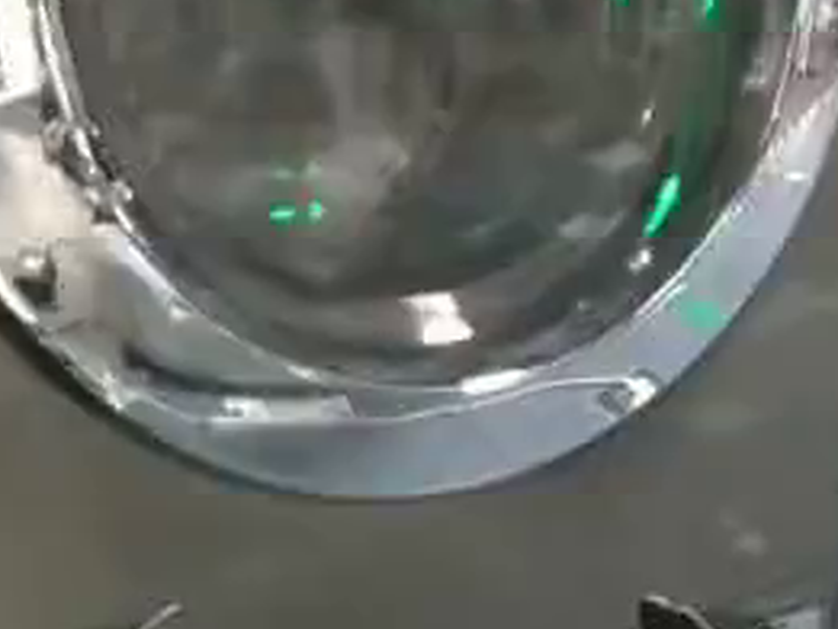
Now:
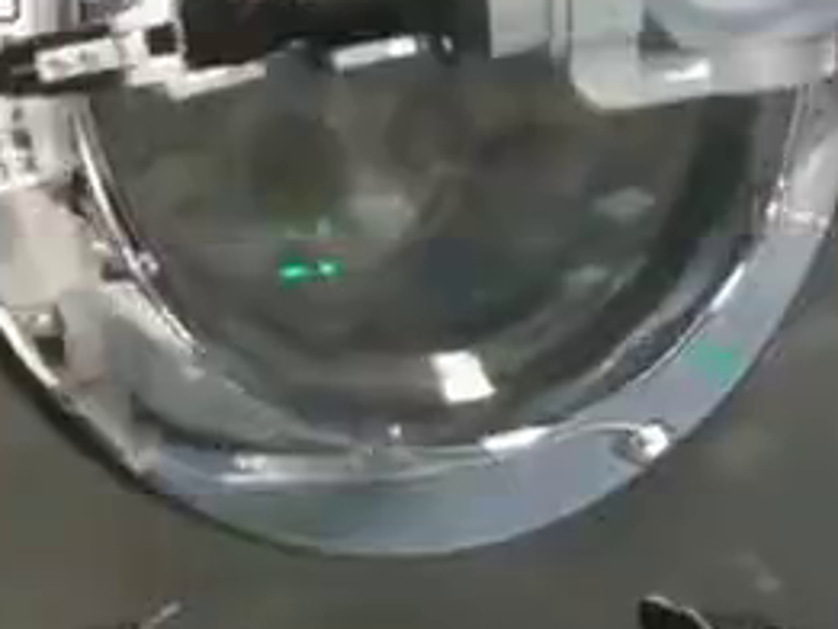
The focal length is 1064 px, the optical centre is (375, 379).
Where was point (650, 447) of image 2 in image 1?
[636, 398]
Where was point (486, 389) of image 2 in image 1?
[471, 332]
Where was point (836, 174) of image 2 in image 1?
[826, 132]
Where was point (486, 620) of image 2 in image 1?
[468, 571]
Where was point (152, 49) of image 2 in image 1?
moved
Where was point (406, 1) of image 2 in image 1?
moved
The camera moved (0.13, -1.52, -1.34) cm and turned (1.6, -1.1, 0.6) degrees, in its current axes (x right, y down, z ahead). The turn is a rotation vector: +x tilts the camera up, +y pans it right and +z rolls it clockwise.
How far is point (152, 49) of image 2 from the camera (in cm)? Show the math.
Match in image 1: it moved, so can't triangulate
Depth by eye ≈ 39.8 cm
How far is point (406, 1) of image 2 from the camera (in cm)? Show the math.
Match in image 1: it moved, so can't triangulate
Depth by eye ≈ 41.0 cm
